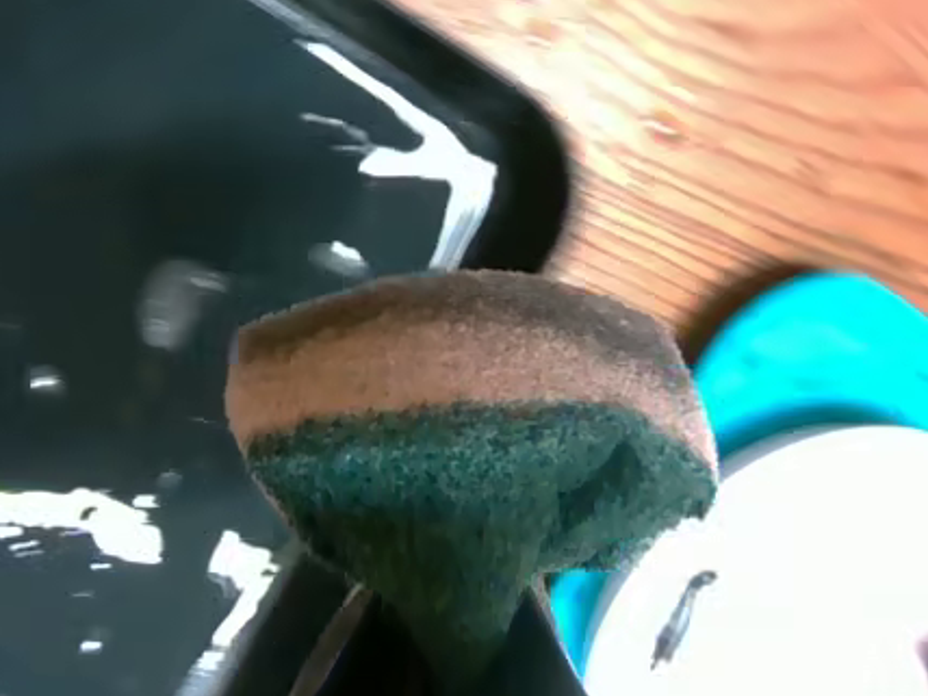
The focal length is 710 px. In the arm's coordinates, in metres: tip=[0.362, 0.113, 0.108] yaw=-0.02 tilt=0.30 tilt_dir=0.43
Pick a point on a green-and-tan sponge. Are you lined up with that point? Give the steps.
Green-and-tan sponge: at (469, 447)
Where the gripper would land: (339, 336)
Error right in the image ~ -0.002 m
Error up in the image ~ 0.030 m, after correcting for the viewing angle (in raw pixels, the point is below the landing spot)
Image right, in the arm's axes = (cos(yaw), sin(yaw)) = (cos(-0.02), sin(-0.02)) = (1.000, -0.020)
Image up, in the arm's axes = (-sin(yaw), cos(yaw)) = (0.020, 1.000)
Move = error right * image right + error up * image up = -0.002 * (1.000, -0.020) + 0.030 * (0.020, 1.000) = (-0.001, 0.030) m
New position = tip + move = (0.362, 0.113) + (-0.001, 0.030) = (0.361, 0.143) m
Length of the move = sqrt((-0.001)**2 + 0.030**2) = 0.030 m
Lined up (within 0.02 m)? 0.030 >= 0.02, so no
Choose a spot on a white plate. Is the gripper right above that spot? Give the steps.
White plate: at (838, 556)
Where the gripper would land: (339, 336)
Error right in the image ~ 0.187 m
Error up in the image ~ -0.101 m
Image right, in the arm's axes = (cos(yaw), sin(yaw)) = (cos(-0.02), sin(-0.02)) = (1.000, -0.020)
Image up, in the arm's axes = (-sin(yaw), cos(yaw)) = (0.020, 1.000)
Move = error right * image right + error up * image up = 0.187 * (1.000, -0.020) + (-0.101) * (0.020, 1.000) = (0.185, -0.105) m
New position = tip + move = (0.362, 0.113) + (0.185, -0.105) = (0.547, 0.008) m
Length of the move = sqrt(0.185**2 + (-0.105)**2) = 0.213 m
Lined up (within 0.02 m)? 0.213 >= 0.02, so no
